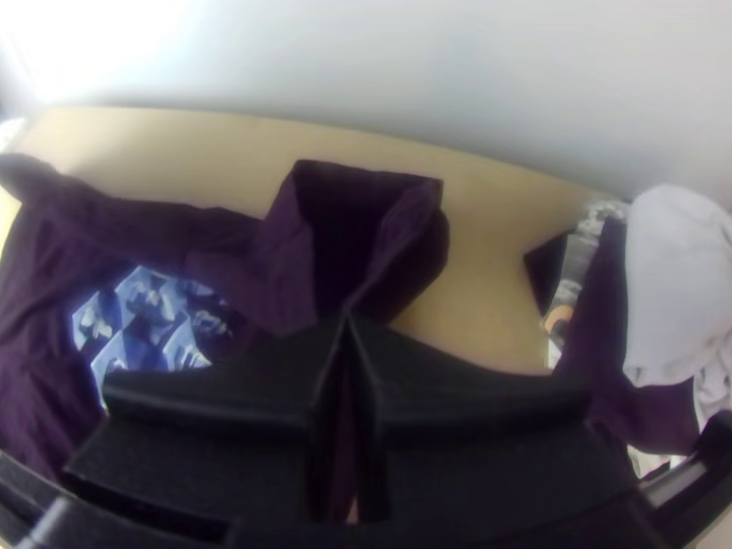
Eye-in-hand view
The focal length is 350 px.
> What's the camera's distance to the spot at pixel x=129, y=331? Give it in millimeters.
284 millimeters
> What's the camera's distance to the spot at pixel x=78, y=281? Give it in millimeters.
300 millimeters
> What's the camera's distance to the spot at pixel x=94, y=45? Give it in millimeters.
426 millimeters
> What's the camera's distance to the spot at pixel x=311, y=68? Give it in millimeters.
430 millimeters
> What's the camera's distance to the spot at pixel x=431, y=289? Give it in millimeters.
317 millimeters
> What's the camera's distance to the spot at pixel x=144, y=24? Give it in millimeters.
384 millimeters
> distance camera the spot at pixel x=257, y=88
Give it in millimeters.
484 millimeters
